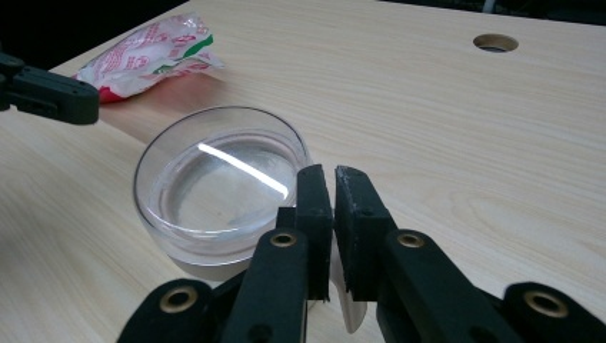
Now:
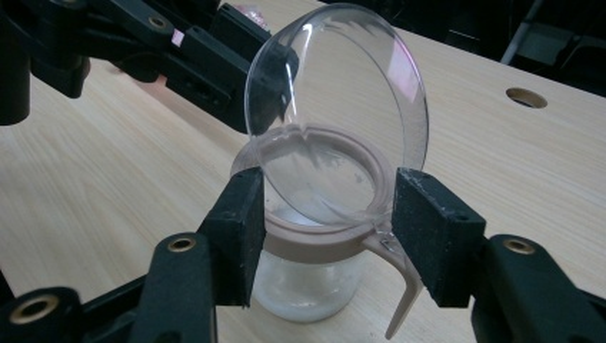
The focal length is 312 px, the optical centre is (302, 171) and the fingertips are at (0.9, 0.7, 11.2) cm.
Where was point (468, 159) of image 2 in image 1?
[435, 123]
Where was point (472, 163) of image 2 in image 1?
[440, 126]
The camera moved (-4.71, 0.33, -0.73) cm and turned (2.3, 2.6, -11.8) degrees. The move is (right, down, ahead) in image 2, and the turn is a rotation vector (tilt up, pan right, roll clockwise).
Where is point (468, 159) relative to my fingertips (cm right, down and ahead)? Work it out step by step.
In image 1: (435, 123)
Lens distortion: small
Without the rotation = (435, 123) rotated by (-2.3, -2.6, 11.8) degrees = (424, 163)
Disparity in x = 424 − 468 = -44 px
Pixels from centre = 424 − 302 = 122 px
Depth = (focal length × move right − pixels from centre × move ahead) ÷ disparity = (312 × (-4.71) − 122 × (-0.73)) ÷ (-44) = (-1469.52 − (-89.06)) ÷ (-44) = -1380.46 ÷ (-44) = 31.4 cm
Right of the camera = (x − centre x) × depth ÷ focal length = (468 − 302) × 31.4 ÷ 312 = 16.7 cm
Down from the camera = (y − centre y) × depth ÷ focal length = (159 − 171) × 31.4 ÷ 312 = -1.2 cm
From the fingertips = (right, down, depth) − fingertips = (16.7, -1.2, 31.4) − (0.9, 0.7, 11.2) = (15.8, -1.9, 20.2) cm
Would closing now pinch that exact spot? no
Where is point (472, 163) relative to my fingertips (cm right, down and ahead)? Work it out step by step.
In image 1: (440, 126)
Lens distortion: small
Without the rotation = (440, 126) rotated by (-2.3, -2.6, 11.8) degrees = (428, 166)
Disparity in x = 428 − 472 = -44 px
Pixels from centre = 428 − 302 = 126 px
Depth = (focal length × move right − pixels from centre × move ahead) ÷ disparity = (312 × (-4.71) − 126 × (-0.73)) ÷ (-44) = (-1469.52 − (-91.98)) ÷ (-44) = -1377.54 ÷ (-44) = 31.3 cm
Right of the camera = (x − centre x) × depth ÷ focal length = (472 − 302) × 31.3 ÷ 312 = 17.1 cm
Down from the camera = (y − centre y) × depth ÷ focal length = (163 − 171) × 31.3 ÷ 312 = -0.8 cm
From the fingertips = (right, down, depth) − fingertips = (17.1, -0.8, 31.3) − (0.9, 0.7, 11.2) = (16.2, -1.5, 20.1) cm
Would closing now pinch that exact spot? no
